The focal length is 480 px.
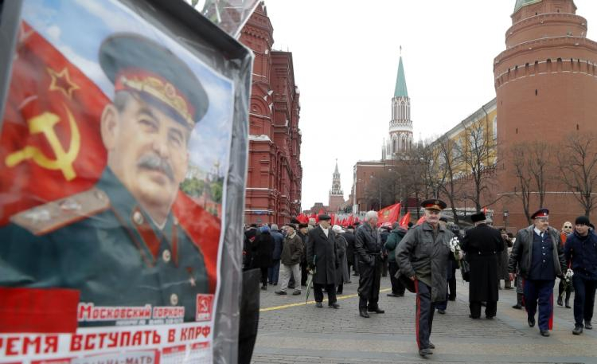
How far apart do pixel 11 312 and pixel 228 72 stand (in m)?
1.42

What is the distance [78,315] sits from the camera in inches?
59.7

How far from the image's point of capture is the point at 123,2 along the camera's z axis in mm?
1763

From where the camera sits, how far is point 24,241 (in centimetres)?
137

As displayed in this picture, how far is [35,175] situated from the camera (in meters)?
1.41

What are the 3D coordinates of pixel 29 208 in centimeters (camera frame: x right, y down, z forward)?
(-77, 7, 138)

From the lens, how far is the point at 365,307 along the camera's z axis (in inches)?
376

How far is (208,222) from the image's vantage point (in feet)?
6.89

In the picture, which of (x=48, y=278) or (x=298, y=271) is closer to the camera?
(x=48, y=278)

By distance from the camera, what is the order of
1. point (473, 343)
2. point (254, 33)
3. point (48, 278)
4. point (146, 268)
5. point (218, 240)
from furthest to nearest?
point (254, 33), point (473, 343), point (218, 240), point (146, 268), point (48, 278)

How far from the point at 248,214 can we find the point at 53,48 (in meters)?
36.9

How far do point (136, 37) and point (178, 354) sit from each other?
123 centimetres

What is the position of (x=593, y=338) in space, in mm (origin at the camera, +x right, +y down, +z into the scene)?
(4785, 2531, 7844)

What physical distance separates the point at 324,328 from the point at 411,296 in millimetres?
5670

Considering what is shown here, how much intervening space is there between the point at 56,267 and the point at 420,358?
19.1 ft

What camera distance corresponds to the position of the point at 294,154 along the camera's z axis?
70.3 metres

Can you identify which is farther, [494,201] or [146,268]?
[494,201]

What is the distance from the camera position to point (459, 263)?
358 inches

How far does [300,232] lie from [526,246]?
22.8 feet

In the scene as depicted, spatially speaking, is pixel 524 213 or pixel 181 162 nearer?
pixel 181 162

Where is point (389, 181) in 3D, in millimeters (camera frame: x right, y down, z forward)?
(14529, -127, 77062)

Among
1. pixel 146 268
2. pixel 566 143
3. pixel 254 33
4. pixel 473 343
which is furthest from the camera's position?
pixel 566 143

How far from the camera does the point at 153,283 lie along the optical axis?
1.78 meters
